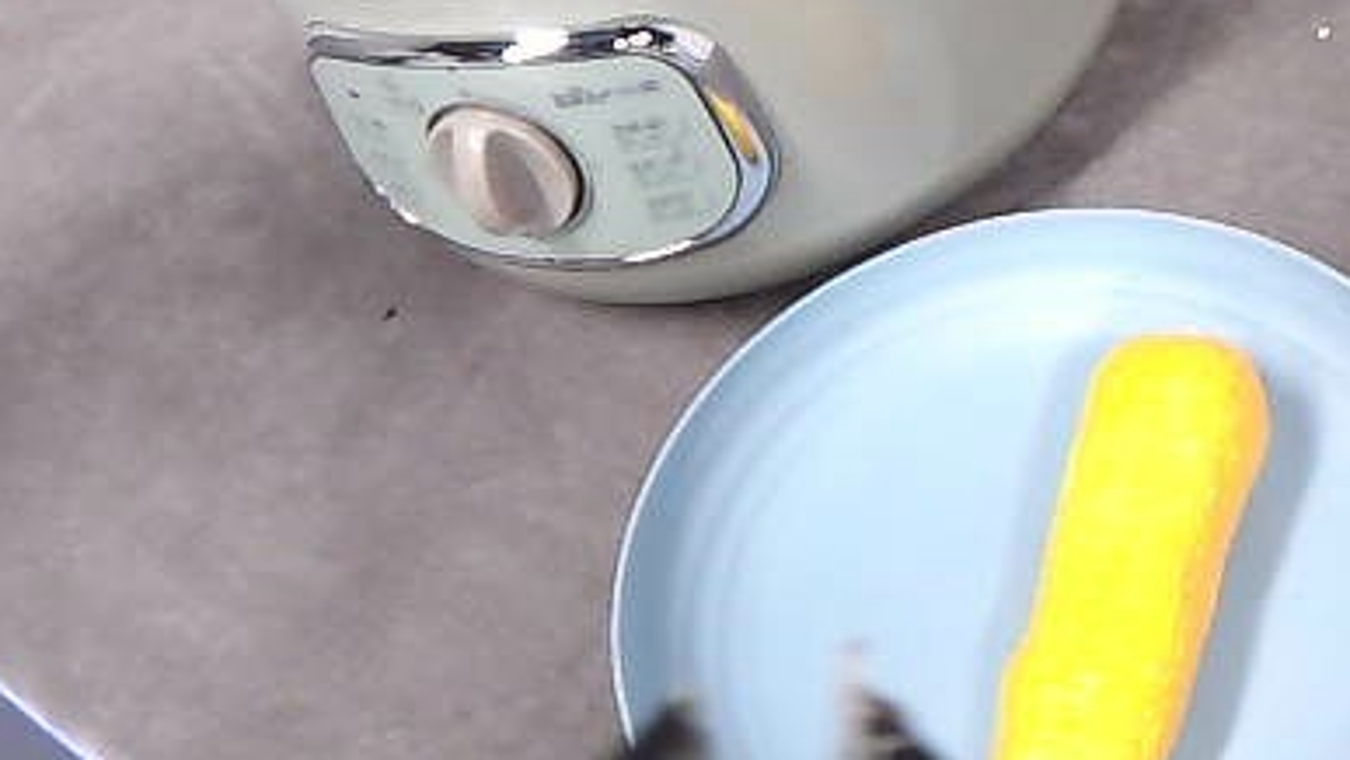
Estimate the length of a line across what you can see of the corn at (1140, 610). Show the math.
Actual size ≈ 3.5 cm
Edges: (1042, 581), (1206, 630)
Apparent size = sqrt((1206 - 1042)^2 + (630 - 581)^2) = 171 px
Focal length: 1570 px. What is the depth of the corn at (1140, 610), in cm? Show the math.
Distance = focal length * actual size / apparent size = 1570 * 3.5 / 171 = 32.1 cm
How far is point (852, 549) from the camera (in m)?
0.39
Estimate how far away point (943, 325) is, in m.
0.41
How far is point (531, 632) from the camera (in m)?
0.41
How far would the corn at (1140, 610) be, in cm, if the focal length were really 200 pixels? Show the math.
Distance = focal length * actual size / apparent size = 200 * 3.5 / 171 = 4.1 cm
